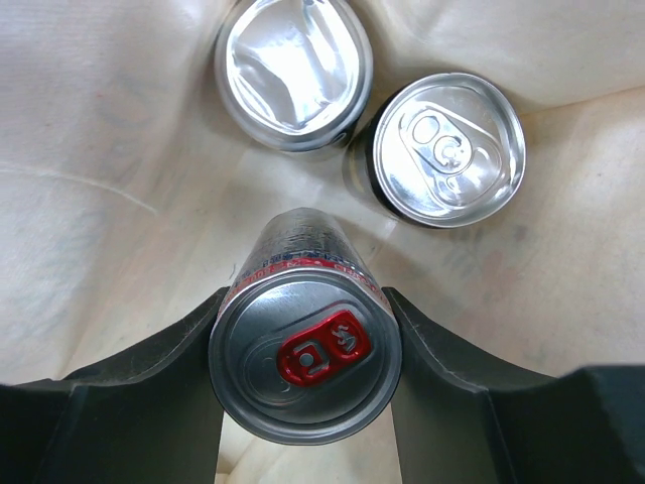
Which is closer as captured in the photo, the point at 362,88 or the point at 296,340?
the point at 296,340

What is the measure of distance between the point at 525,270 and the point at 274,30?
0.378 ft

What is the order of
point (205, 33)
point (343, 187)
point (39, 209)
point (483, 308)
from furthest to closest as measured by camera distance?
point (343, 187)
point (483, 308)
point (205, 33)
point (39, 209)

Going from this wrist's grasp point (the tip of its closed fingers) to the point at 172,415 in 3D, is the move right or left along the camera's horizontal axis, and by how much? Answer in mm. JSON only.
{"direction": "left", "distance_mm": 26}

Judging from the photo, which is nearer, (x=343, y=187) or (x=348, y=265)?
(x=348, y=265)

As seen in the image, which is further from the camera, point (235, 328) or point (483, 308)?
point (483, 308)

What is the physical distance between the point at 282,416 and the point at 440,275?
4.66 inches

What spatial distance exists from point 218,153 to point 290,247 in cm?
14.2

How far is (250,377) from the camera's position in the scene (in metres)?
0.10

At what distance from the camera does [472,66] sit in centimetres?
13.2

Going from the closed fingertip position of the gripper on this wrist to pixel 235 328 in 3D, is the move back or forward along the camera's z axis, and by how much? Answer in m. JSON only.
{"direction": "back", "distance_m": 0.047}

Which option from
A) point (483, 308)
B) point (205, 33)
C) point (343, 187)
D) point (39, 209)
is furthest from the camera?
point (343, 187)

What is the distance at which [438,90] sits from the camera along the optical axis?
0.441ft

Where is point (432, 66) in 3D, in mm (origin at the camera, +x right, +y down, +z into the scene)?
(37, -62, 136)

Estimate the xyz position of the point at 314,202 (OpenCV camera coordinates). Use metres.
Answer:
(-0.007, -0.030, 0.284)

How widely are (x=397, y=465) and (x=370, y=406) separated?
3.00 inches

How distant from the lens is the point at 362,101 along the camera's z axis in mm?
135

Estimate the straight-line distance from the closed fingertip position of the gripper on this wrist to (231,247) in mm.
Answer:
154

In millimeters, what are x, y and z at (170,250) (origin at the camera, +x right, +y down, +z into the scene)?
(-98, 4, 250)

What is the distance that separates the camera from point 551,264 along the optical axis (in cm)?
12.0

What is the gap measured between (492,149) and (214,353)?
11.3 centimetres

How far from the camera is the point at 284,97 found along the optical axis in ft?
0.44

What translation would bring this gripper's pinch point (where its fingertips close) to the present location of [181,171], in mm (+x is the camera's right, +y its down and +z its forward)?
(-61, -54, 36)

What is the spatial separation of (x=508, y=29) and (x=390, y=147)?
48 millimetres

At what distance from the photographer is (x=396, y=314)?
0.371 feet

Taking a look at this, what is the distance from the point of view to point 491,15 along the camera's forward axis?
106 mm

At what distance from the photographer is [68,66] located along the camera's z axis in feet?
0.26
